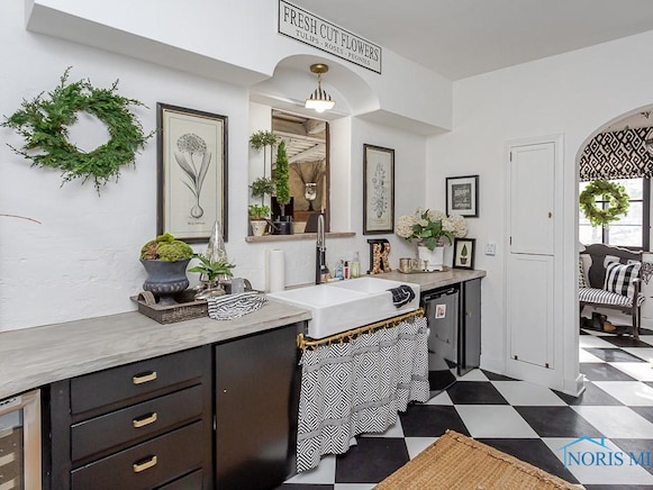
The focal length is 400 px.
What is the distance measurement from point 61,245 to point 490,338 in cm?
332

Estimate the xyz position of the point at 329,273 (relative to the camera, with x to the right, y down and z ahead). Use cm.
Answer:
(3, 22, 301)

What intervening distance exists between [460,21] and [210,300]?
2.36 metres

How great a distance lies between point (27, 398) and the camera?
123cm

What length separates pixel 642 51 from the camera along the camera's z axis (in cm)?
280

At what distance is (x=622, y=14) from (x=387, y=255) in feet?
7.39

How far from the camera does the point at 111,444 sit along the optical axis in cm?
143

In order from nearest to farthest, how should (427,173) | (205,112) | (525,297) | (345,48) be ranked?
(205,112) < (345,48) < (525,297) < (427,173)

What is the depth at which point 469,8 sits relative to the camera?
8.05ft

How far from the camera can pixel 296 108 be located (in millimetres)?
2959

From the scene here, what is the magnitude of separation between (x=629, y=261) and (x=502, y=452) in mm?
3735

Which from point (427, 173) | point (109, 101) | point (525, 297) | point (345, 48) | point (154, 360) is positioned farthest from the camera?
point (427, 173)

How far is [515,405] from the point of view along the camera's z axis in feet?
9.56

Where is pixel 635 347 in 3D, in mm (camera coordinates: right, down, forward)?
(3239, 1078, 4208)

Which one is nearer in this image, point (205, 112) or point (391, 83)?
point (205, 112)

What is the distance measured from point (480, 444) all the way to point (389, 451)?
1.79ft

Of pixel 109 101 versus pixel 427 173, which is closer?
pixel 109 101

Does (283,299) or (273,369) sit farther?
(283,299)

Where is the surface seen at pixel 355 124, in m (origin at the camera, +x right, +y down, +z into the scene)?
(0.24, -0.98, 3.23)

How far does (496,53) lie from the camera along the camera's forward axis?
3135 millimetres

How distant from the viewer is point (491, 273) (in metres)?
3.55

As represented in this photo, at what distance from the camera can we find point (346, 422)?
7.19 ft

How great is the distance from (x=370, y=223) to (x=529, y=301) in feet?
4.84
